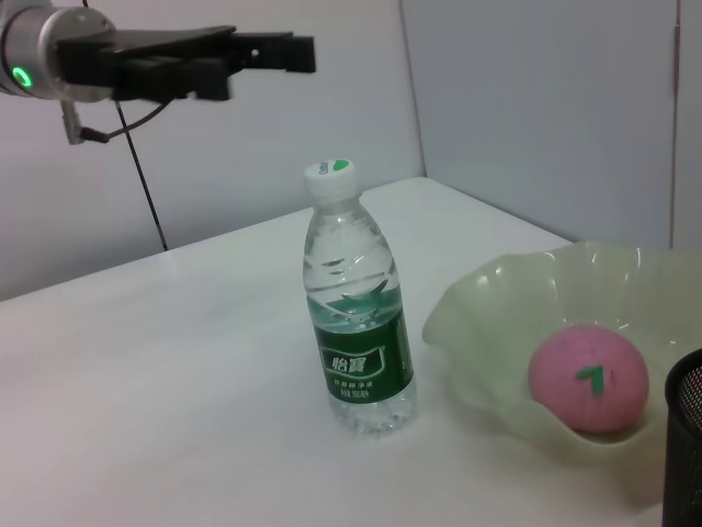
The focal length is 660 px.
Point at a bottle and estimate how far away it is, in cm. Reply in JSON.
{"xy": [349, 273], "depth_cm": 39.4}
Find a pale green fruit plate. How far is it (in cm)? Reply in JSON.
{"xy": [494, 317], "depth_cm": 49.1}
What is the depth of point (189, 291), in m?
0.692
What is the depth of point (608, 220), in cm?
59.9
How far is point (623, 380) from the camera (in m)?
0.379
